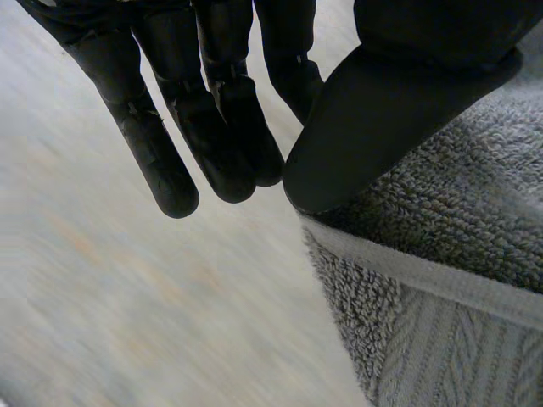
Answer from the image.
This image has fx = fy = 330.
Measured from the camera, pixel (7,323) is 51.2 cm away.
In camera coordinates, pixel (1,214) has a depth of 53.3 cm.
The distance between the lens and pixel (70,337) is 51.0 cm.
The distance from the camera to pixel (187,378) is 50.0 cm.
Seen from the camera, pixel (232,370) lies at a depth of 50.2 cm.
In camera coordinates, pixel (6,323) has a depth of 51.2 cm.
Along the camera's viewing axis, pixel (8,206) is 53.5 cm out.
